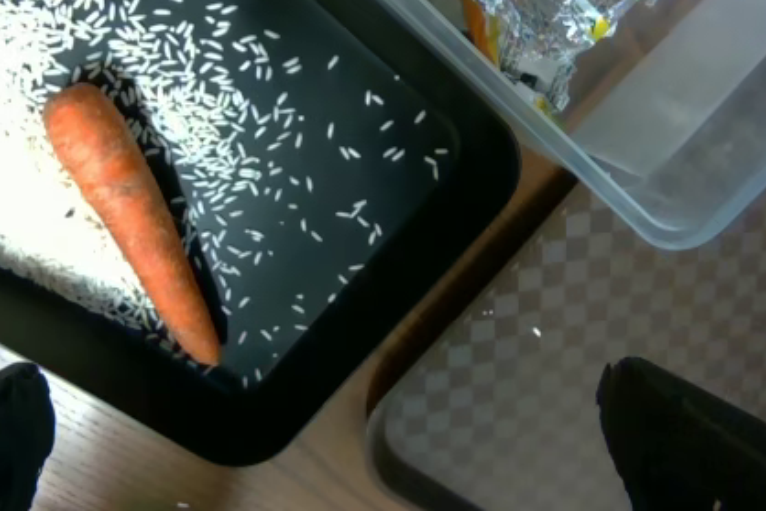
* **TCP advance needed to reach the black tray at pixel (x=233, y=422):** 5.1 inches
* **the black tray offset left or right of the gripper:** Left: 1.6 inches
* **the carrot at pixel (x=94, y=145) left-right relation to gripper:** Left
